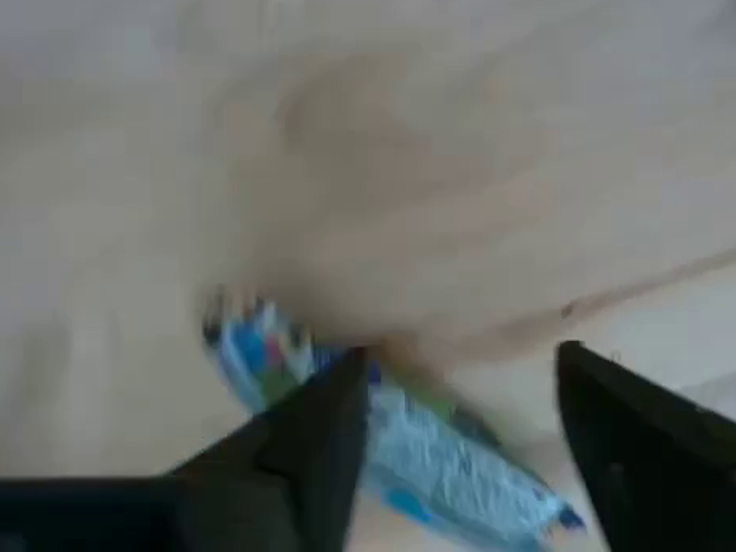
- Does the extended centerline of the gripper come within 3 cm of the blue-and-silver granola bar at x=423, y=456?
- no
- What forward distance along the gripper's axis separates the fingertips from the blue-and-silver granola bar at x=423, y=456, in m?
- 0.030 m more.
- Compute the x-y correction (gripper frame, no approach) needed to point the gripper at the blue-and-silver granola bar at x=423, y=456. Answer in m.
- It's 0.006 m left and 0.051 m down.
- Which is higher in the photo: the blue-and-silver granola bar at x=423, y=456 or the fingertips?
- In the photo, the fingertips appear higher than the blue-and-silver granola bar at x=423, y=456.
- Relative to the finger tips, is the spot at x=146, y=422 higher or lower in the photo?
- In the photo, the spot at x=146, y=422 appears lower than the finger tips.
